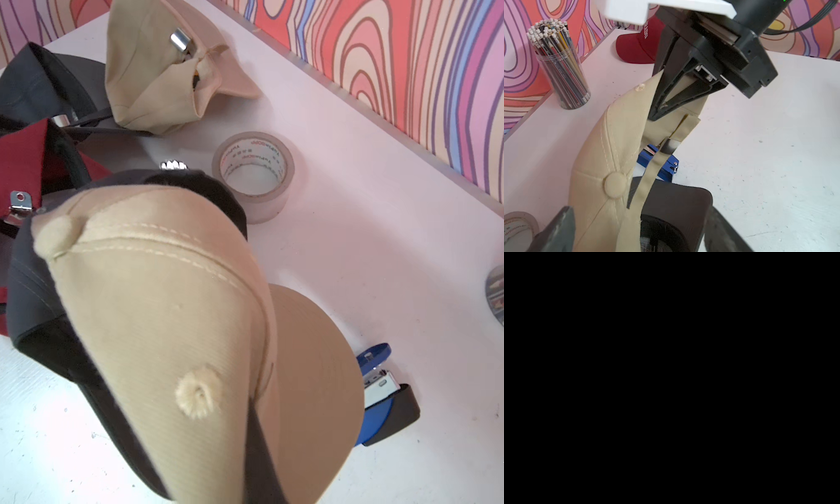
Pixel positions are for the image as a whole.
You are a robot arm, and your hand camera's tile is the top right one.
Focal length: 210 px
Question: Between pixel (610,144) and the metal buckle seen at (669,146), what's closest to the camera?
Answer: pixel (610,144)

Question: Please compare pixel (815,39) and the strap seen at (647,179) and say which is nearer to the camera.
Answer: the strap seen at (647,179)

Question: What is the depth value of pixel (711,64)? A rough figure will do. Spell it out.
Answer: eighteen centimetres

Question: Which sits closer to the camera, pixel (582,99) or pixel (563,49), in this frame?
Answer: pixel (563,49)

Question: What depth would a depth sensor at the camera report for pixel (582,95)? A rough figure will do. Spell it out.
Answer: forty-eight centimetres

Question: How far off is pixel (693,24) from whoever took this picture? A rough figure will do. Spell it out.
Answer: seventeen centimetres

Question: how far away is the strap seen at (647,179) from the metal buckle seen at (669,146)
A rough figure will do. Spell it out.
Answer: five centimetres

